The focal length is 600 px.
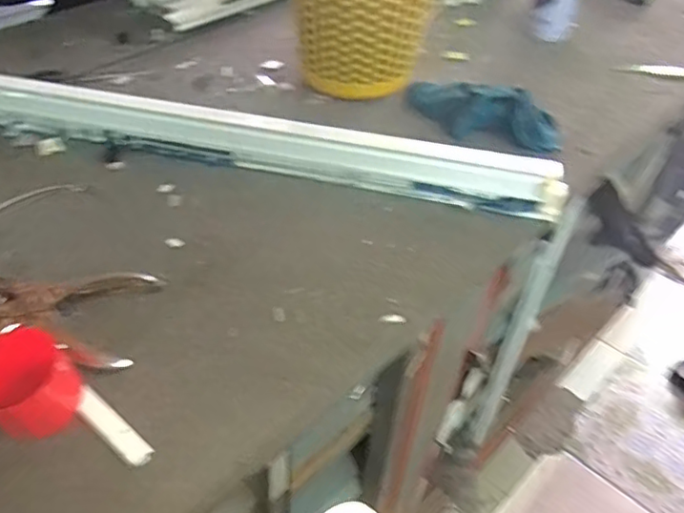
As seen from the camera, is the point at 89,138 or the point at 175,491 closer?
the point at 175,491

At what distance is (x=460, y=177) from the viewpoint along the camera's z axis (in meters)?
0.628

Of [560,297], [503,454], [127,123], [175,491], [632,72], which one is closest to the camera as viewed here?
[175,491]

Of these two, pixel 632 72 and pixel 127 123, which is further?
pixel 632 72

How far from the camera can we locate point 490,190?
0.625 m

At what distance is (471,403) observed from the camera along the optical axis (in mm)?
1155

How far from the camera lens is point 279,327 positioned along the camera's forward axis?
51.4 cm

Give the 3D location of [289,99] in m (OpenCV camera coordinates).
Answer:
(-0.071, -0.210, 0.807)

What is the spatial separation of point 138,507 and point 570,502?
1319 millimetres

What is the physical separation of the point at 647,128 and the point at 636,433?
1.113 m

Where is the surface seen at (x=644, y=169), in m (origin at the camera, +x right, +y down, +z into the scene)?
(0.533, -0.154, 1.110)

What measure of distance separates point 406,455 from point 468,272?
391 mm

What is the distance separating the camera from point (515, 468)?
1.536 meters

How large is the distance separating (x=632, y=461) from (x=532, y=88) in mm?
1131

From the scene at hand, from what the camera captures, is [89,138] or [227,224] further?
[89,138]

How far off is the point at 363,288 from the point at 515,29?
1.982 ft

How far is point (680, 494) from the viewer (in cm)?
149.7

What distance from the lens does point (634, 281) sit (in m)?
1.827

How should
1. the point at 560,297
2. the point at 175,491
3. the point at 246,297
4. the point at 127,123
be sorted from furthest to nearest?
1. the point at 560,297
2. the point at 127,123
3. the point at 246,297
4. the point at 175,491

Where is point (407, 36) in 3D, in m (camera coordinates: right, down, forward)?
(0.079, -0.266, 0.739)

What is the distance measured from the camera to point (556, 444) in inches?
62.37

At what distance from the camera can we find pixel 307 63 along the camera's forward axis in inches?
30.41

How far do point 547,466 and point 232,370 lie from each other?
1.274m
